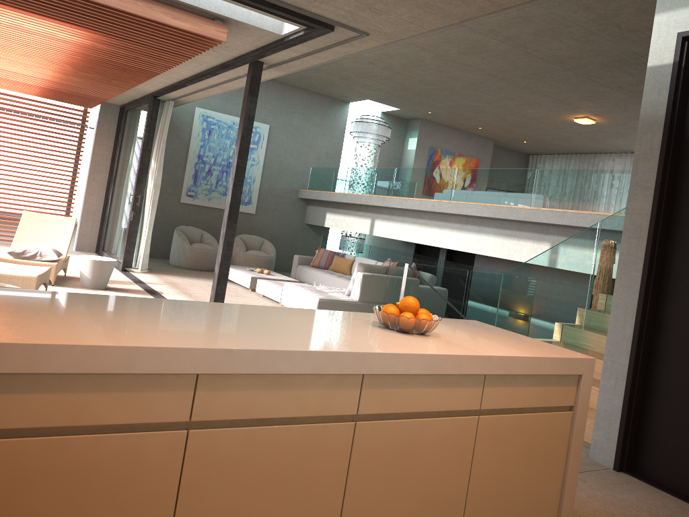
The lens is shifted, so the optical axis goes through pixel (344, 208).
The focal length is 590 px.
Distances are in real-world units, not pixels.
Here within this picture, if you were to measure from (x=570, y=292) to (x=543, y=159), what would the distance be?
1231 cm

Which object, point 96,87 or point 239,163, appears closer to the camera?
point 239,163

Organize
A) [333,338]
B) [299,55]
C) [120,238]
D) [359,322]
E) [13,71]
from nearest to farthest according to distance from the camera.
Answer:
[333,338] → [359,322] → [299,55] → [13,71] → [120,238]

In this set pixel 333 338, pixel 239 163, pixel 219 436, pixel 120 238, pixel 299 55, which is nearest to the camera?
pixel 219 436

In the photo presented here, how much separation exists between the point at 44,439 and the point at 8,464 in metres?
0.10

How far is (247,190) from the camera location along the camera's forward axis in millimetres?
13358

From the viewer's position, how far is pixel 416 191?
10653mm

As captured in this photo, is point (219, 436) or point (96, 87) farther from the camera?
point (96, 87)

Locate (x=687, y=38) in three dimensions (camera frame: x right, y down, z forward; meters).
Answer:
(2.31, -1.15, 4.01)

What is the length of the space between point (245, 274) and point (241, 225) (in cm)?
360

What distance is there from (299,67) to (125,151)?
5.60 m

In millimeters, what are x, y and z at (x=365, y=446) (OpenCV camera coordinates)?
(74, 860, 2149)

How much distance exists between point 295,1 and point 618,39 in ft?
17.1

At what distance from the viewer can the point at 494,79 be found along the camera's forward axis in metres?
10.6

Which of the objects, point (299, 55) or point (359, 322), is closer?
point (359, 322)

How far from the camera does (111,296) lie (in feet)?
7.79

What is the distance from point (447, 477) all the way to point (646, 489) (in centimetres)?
210

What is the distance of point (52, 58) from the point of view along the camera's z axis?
725 cm

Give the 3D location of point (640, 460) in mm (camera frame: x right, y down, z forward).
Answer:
(1977, 1677, 3966)

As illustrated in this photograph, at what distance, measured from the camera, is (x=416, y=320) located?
8.44 ft

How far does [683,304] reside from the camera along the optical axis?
12.7 ft

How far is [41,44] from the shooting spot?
6.59 meters

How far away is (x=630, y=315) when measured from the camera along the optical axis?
403 centimetres
